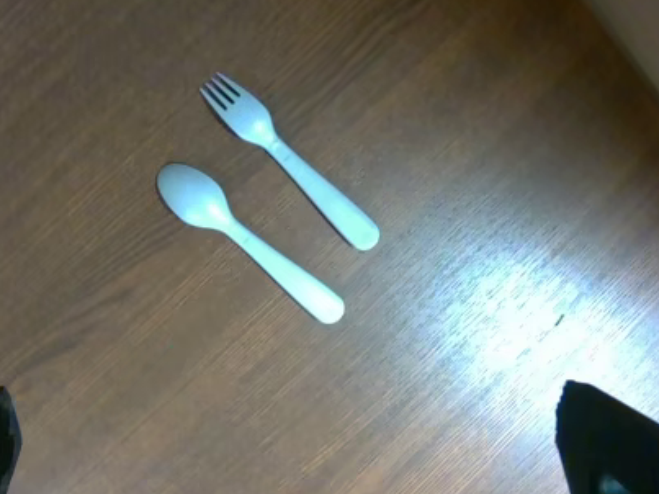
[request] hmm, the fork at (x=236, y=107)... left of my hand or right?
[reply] left
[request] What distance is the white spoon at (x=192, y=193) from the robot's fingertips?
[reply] 26.9 cm
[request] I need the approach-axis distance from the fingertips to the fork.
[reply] 27.9 cm
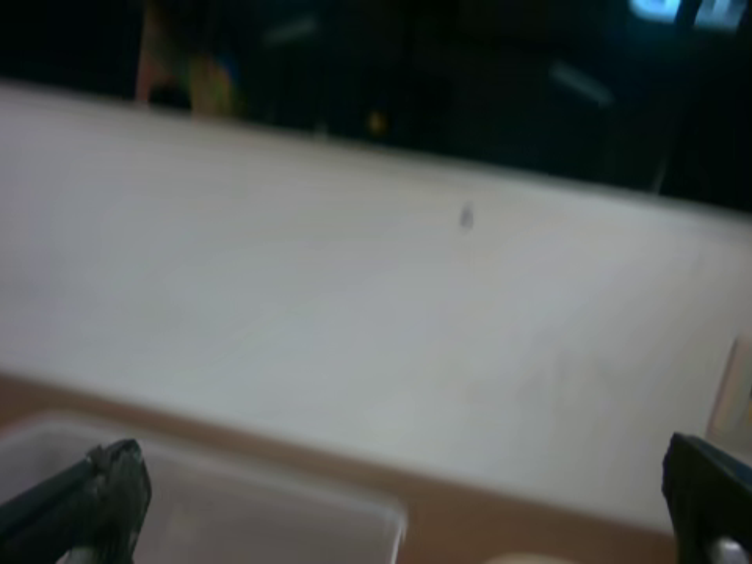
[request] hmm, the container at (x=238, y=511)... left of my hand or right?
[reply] left
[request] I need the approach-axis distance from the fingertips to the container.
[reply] 21.8 cm
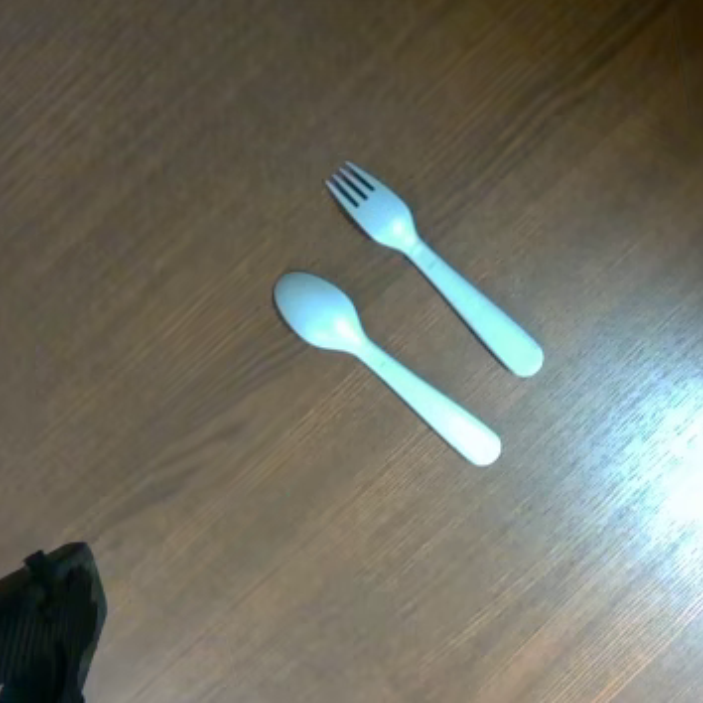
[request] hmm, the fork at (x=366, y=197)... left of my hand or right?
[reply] left
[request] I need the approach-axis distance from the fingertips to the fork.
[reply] 28.3 cm
